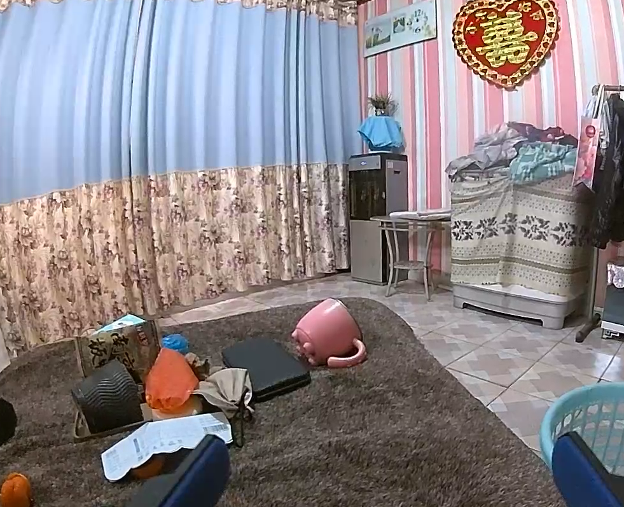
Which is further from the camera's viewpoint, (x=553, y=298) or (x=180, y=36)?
(x=180, y=36)

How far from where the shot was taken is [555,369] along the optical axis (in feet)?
4.464

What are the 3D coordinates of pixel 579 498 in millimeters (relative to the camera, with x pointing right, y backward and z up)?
(65, -66, -60)

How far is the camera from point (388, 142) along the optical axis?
2.980m

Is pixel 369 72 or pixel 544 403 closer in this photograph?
pixel 544 403

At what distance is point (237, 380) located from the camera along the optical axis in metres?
0.428

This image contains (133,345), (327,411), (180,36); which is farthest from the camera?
(180,36)

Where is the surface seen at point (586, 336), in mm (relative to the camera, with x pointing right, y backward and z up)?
(1423, -1645, -395)

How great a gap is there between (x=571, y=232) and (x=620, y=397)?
167.5 cm

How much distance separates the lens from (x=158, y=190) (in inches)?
97.65

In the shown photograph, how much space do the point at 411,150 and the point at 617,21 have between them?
189.2 centimetres

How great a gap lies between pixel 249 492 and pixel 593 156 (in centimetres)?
196.7

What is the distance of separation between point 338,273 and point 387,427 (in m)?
3.088

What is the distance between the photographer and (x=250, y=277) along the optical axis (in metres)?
2.983

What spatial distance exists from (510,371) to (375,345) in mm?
1184

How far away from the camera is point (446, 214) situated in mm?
2494

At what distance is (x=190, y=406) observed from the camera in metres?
0.386

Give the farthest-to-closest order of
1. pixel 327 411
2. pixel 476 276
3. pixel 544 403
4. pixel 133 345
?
pixel 476 276
pixel 544 403
pixel 133 345
pixel 327 411

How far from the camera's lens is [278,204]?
3.043 meters

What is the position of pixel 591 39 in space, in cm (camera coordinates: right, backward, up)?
(161.4, -173.0, 146.4)

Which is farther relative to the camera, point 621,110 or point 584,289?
point 584,289

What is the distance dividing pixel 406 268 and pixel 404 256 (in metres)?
0.143

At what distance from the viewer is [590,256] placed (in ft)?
5.899
